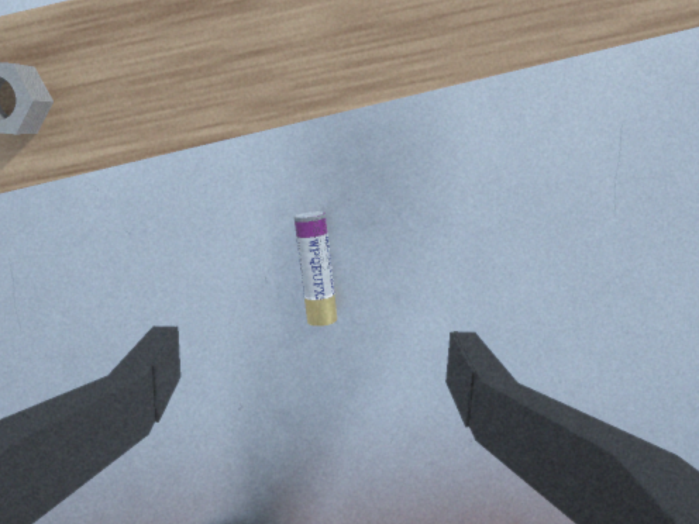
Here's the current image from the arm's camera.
Could you estimate how far the battery at pixel (316, 268) is from the camera? Tell me briefly.
Roughly 304 millimeters from the viewpoint.
Work out how far pixel (329, 252) is from the camera's viewpoint. Tell me briefly.
Somewhere near 309 millimeters.
Depth reading at pixel (183, 9)? Tell me briefly.
Somewhere near 288 millimeters.
Depth of pixel (319, 443) from the viewer? Tell me briefly.
Pixel (319, 443) sits about 354 millimeters away.
If I'm looking through this camera, how far away is pixel (639, 290)? Tell me briefly.
The depth is 320 millimeters.
Does pixel (654, 203) fall at a range of less than 480 millimeters from the camera?
yes
Tell me if pixel (185, 102) is beyond 150 millimeters from the camera.
yes
